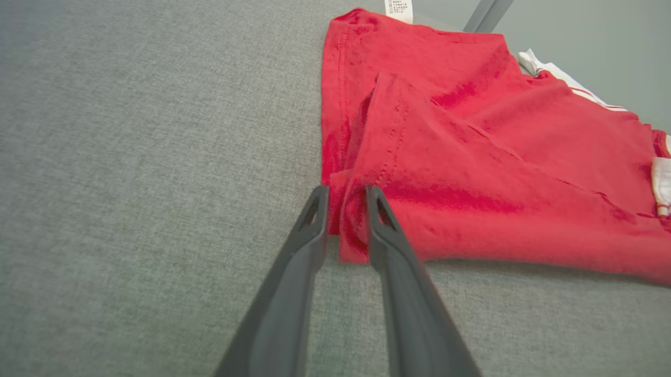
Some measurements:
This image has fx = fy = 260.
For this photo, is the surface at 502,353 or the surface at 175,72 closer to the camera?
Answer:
The surface at 502,353.
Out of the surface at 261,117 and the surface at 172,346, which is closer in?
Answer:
The surface at 172,346.
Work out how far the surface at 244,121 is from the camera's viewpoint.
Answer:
Approx. 14.2 centimetres.
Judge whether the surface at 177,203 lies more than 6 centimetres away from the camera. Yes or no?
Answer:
Yes.
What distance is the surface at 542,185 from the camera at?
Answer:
Approx. 15.4 centimetres.
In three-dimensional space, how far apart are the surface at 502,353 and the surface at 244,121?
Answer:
Approx. 17.5 centimetres.
